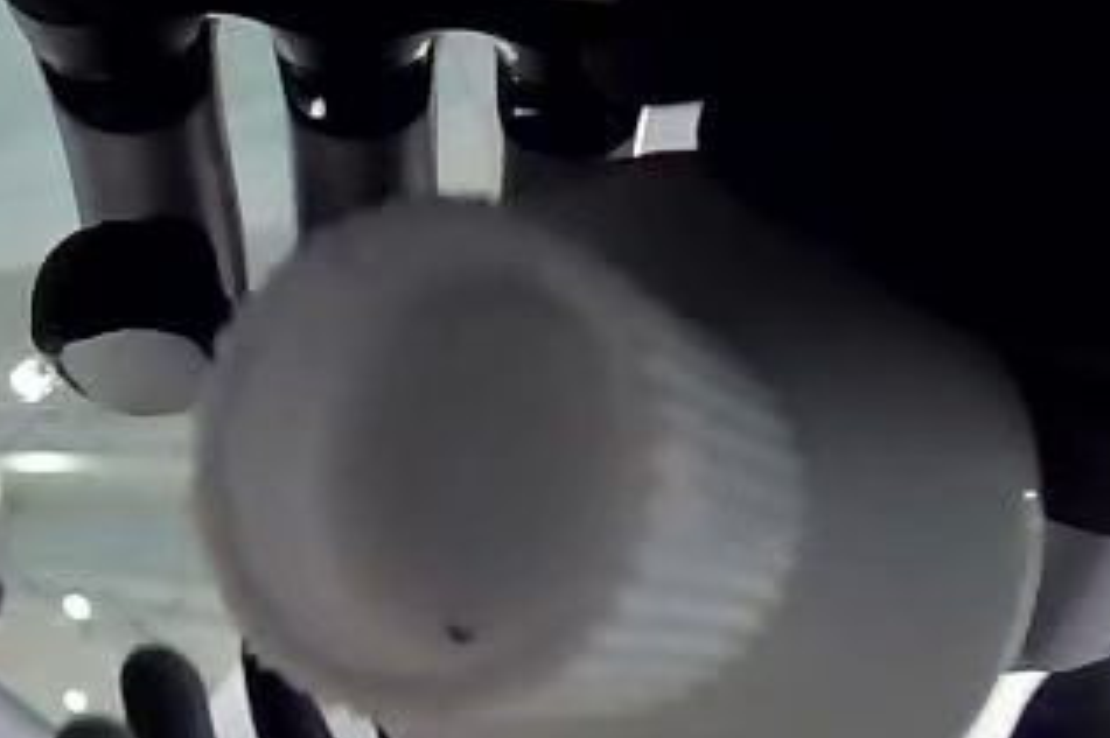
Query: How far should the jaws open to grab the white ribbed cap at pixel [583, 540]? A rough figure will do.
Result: 4 cm.
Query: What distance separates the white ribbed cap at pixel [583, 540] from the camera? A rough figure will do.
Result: 6 cm.
